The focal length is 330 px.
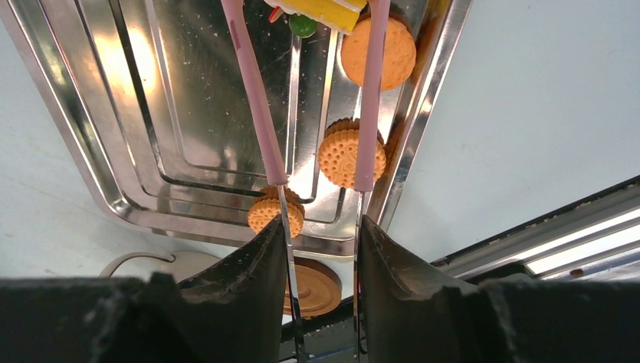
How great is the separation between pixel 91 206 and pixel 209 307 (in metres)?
0.336

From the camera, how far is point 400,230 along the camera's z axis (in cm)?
29.5

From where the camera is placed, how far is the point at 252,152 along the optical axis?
251mm

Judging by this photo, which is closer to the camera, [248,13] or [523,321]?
[523,321]

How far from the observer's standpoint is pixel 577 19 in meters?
0.169

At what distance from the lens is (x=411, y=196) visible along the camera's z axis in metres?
0.265

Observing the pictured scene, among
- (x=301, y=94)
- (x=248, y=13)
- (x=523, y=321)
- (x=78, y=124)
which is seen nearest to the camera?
(x=523, y=321)

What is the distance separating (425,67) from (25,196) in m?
0.379

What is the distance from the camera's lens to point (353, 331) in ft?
1.398

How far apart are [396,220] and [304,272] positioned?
0.370 ft

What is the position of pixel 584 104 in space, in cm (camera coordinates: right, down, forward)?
(16.2, -4.7, 19.8)

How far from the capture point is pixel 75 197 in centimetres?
31.2

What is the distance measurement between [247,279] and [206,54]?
0.169 m

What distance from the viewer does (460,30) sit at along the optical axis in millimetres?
168

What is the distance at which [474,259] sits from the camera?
1.047 feet

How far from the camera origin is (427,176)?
249mm

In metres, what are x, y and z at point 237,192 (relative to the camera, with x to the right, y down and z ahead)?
(-0.070, 0.009, 0.282)

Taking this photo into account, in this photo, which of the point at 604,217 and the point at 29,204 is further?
the point at 29,204

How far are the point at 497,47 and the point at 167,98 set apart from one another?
21.1 centimetres

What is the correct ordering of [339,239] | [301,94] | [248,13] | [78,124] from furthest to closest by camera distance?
[339,239] > [78,124] > [301,94] > [248,13]

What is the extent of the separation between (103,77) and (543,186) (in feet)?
1.055

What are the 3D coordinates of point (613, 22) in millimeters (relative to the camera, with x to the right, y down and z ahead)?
(153, -83, 168)

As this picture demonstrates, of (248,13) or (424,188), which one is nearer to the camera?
(248,13)
